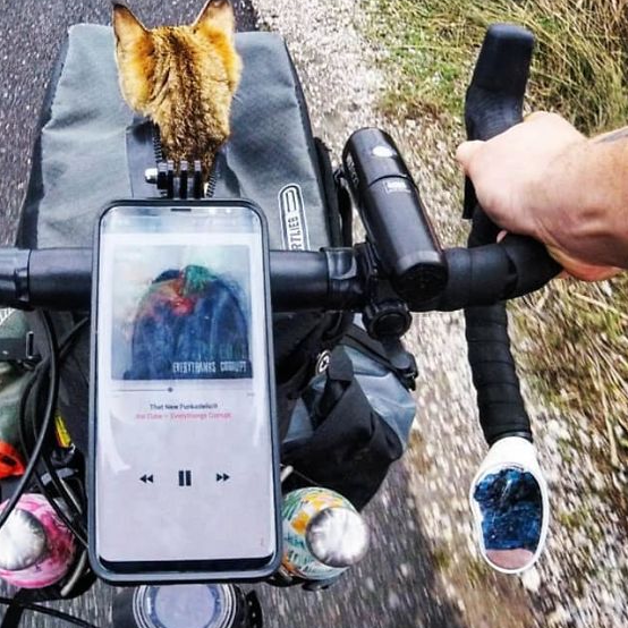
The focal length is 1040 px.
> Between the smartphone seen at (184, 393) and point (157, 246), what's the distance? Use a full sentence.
The distance separating the smartphone seen at (184, 393) and point (157, 246) is roughly 7.1 centimeters.
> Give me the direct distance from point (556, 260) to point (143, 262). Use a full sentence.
From point (556, 260) to point (143, 262) it is 20.3 centimeters.
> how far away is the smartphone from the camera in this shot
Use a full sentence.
The camera sees the smartphone at a depth of 47.4 centimeters.
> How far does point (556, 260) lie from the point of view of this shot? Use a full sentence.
The camera's distance to point (556, 260) comes out to 50.9 centimeters.
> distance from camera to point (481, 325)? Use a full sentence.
The distance between the lens and point (481, 325) is 56.2 centimeters.
